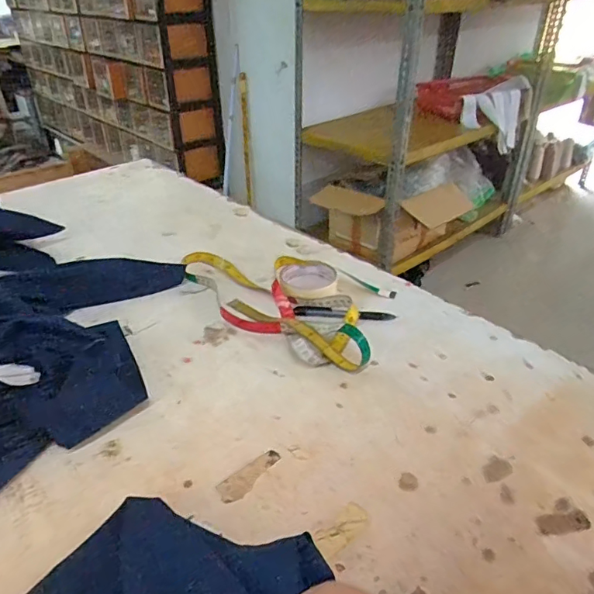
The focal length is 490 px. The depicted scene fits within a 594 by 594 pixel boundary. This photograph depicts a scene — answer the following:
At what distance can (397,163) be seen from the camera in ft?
5.281

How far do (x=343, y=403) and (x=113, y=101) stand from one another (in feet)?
7.850

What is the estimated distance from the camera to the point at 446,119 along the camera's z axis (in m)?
2.071

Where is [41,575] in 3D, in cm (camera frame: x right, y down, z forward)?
(-19.7, 21.4, 37.9)

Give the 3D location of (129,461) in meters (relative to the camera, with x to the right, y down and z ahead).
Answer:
(-0.157, 0.155, 0.462)

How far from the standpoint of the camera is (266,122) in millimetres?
2027

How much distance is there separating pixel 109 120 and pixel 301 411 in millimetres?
2566

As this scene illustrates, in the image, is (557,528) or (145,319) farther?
(145,319)

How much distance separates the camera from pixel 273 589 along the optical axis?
30.9cm

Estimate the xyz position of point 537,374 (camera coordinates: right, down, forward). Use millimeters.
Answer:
(268, 86, 549)

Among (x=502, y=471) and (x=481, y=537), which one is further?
(x=502, y=471)

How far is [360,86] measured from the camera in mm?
1780

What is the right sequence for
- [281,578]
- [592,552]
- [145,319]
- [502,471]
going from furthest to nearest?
1. [145,319]
2. [502,471]
3. [592,552]
4. [281,578]

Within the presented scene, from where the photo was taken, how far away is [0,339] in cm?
46.0

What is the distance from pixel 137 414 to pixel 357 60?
5.230ft

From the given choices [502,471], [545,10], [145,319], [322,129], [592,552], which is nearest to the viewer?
[592,552]

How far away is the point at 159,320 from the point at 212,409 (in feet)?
0.641

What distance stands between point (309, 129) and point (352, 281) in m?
1.315

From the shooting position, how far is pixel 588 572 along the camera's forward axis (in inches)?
14.65

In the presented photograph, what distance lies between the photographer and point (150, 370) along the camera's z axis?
0.572 meters

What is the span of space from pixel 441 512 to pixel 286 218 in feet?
5.861

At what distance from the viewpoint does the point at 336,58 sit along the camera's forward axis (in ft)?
5.896

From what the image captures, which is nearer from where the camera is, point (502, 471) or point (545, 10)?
point (502, 471)
